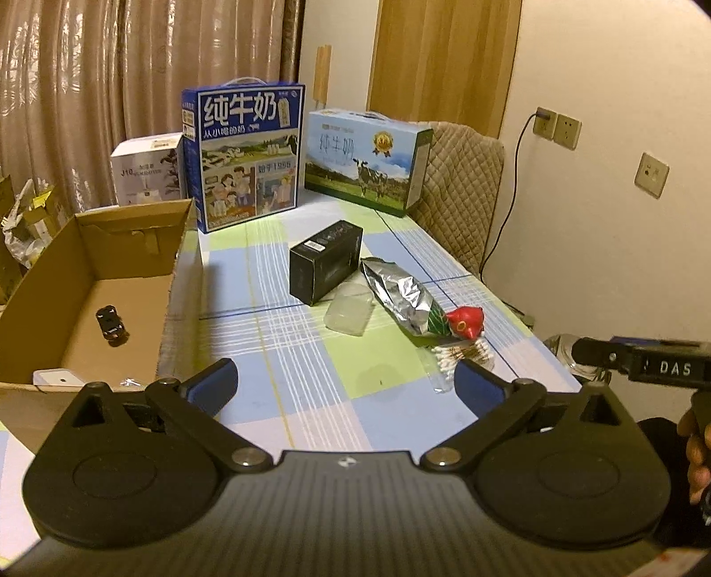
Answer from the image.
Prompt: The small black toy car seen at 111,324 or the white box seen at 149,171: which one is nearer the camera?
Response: The small black toy car.

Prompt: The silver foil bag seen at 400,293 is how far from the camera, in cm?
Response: 46.9 cm.

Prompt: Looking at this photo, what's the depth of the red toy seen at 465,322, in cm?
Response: 40.8 cm.

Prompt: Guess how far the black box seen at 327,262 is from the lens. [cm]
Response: 46.4 cm.

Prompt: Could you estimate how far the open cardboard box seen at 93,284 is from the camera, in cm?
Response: 44.3 cm.

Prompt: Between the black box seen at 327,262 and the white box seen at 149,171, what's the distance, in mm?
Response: 373 mm.

